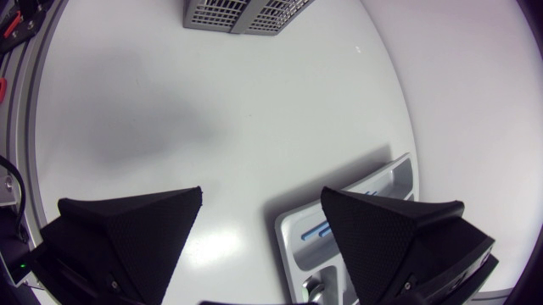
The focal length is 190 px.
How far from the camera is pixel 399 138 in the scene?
1.454ft

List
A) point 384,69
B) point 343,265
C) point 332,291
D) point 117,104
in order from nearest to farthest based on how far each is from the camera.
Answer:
point 117,104, point 332,291, point 343,265, point 384,69

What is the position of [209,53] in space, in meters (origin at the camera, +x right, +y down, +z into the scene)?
(-0.066, -0.109, 0.213)

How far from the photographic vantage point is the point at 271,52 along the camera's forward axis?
0.260m

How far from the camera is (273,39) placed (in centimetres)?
26.8

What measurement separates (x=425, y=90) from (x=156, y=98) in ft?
2.420

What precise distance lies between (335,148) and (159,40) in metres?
0.294

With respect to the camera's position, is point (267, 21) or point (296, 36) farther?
point (296, 36)

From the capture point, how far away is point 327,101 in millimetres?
300

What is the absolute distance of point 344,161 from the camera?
298 mm

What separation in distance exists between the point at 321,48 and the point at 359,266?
356mm

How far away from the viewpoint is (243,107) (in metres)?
0.224

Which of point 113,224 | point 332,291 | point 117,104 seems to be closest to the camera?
point 113,224

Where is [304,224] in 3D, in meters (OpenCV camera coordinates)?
(0.054, 0.110, 0.238)

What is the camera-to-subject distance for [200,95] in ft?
0.657

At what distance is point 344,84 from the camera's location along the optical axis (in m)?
0.336

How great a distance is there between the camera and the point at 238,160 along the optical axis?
21.1 centimetres

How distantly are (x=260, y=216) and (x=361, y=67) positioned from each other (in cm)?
40.2

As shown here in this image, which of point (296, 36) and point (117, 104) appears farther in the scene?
point (296, 36)

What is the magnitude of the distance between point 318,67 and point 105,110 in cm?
31.8

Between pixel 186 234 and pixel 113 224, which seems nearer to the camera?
pixel 113 224

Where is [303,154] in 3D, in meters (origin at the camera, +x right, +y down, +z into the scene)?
(0.053, 0.016, 0.256)

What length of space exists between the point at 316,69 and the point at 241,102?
0.527 ft
